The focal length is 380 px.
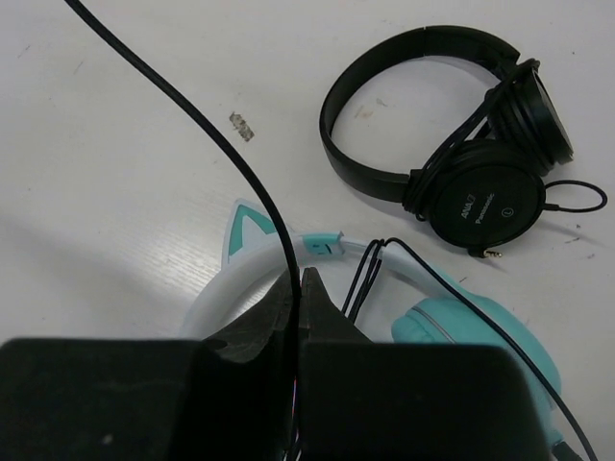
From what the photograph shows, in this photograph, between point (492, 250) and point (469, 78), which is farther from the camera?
point (469, 78)

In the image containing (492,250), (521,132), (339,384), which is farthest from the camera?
(492,250)

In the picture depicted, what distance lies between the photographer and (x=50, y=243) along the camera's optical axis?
11.31 inches

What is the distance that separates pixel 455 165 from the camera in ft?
0.710

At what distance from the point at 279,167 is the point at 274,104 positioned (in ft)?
0.195

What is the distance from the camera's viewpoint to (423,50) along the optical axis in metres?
0.305

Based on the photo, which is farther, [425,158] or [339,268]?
[425,158]

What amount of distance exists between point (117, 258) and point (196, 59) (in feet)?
0.613

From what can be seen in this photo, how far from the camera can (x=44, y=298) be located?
27.3 centimetres

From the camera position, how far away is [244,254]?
9.62 inches

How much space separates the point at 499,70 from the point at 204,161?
232 millimetres

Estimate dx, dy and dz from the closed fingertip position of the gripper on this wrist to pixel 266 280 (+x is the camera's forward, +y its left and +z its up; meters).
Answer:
(0.106, 0.027, -0.017)

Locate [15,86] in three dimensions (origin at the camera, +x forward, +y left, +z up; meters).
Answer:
(0.341, 0.274, 0.129)

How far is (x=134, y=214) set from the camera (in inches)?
11.37

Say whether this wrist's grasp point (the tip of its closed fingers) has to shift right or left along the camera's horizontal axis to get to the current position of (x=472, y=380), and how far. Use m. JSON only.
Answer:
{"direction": "right", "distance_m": 0.019}

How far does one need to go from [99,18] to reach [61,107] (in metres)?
0.102

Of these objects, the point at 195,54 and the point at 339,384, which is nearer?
the point at 339,384

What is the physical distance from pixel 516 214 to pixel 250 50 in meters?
0.256

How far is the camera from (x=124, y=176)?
301mm

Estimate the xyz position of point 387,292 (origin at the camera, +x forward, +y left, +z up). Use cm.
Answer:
(24.6, -4.7, -4.2)

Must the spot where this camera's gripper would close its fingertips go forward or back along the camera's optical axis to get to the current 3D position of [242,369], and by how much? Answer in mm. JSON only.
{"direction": "back", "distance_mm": 107}

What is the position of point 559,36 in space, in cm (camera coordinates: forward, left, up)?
(30.9, -20.2, 15.9)

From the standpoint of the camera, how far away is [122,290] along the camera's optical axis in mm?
270

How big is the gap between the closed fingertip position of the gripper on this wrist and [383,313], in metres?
0.112

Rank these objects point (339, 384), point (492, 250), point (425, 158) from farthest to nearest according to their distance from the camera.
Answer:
point (425, 158) > point (492, 250) > point (339, 384)

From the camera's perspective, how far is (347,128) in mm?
296

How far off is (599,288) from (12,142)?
1.529 ft
